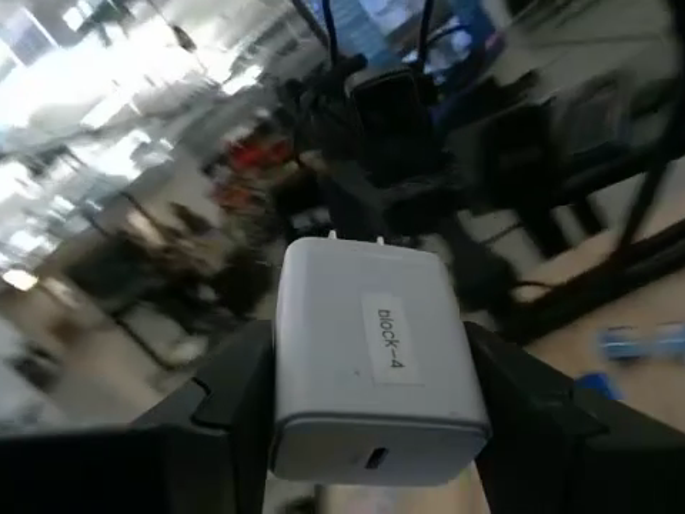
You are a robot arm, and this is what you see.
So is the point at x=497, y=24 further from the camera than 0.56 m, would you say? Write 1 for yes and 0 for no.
1
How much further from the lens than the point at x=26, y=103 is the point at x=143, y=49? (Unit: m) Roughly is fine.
0.8 m
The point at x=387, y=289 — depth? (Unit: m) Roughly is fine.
0.1 m
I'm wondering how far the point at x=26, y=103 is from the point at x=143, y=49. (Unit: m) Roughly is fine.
1.2 m
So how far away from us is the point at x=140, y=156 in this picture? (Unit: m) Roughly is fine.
4.5 m
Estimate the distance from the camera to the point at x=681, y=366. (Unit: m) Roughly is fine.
0.5 m
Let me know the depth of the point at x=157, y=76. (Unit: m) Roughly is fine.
4.4 m
